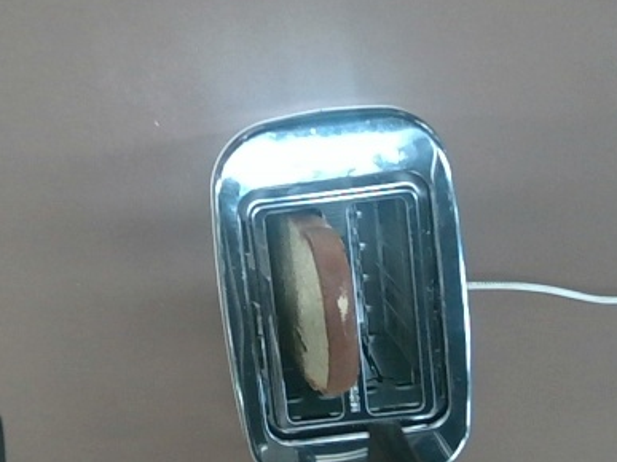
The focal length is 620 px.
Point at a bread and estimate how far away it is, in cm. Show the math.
Location: (316, 281)
Edge pixels: (308, 212), (324, 395)
Size in the image = √((324 - 308)² + (395 - 212)²) = 184 px
Real size ≈ 10.9 cm
Depth = focal length × real size / size in the image = 620 × 10.9 / 184 = 36.7 cm
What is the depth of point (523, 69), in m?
0.545
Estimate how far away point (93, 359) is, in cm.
59.1
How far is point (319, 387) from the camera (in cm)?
37.1
